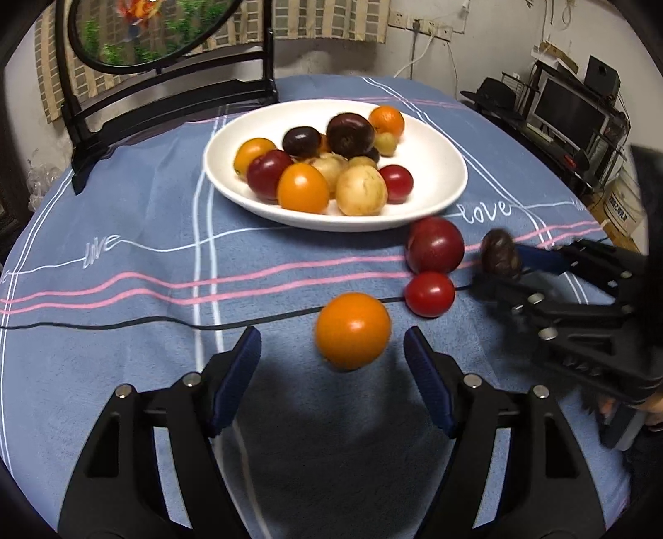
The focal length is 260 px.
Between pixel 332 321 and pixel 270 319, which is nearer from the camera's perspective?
pixel 332 321

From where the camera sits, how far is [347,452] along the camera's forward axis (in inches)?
3.99

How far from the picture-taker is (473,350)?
0.450 ft

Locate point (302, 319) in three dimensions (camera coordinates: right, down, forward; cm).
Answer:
(-1.6, 3.3, 14.6)

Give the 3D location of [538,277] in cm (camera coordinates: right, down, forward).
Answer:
(18.7, 1.3, 17.4)

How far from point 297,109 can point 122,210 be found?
0.246m

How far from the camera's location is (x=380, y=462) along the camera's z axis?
9.8cm

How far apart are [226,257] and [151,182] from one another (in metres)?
0.155

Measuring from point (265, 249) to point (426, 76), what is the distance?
48.81 inches

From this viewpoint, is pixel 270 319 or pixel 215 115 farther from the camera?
pixel 215 115

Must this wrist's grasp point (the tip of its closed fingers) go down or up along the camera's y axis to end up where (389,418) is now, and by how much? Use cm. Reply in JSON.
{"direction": "down", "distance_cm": 4.7}

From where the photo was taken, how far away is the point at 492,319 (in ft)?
0.489

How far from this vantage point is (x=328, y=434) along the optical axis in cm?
10.7

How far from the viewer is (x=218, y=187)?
165 millimetres

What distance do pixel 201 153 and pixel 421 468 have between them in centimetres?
35.2

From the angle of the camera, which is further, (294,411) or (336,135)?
(336,135)

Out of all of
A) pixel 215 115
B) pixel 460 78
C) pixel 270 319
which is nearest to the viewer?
pixel 270 319

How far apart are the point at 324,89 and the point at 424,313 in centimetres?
43.5

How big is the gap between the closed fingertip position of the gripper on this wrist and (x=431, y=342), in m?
0.065

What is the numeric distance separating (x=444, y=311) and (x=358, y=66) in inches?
43.58

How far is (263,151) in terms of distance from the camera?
0.643 feet

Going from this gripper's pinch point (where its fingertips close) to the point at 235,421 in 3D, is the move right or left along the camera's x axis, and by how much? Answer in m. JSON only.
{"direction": "left", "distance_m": 0.049}

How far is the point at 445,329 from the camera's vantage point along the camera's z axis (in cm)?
14.6

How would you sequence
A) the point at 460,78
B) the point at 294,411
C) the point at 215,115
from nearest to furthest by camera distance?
1. the point at 294,411
2. the point at 215,115
3. the point at 460,78

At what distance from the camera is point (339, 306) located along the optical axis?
0.395 feet

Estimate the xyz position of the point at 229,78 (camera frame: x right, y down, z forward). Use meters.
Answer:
(-0.398, -0.723, 0.747)

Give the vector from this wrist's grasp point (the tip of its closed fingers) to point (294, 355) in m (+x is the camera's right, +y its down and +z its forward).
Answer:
(-0.020, 0.016, 0.003)
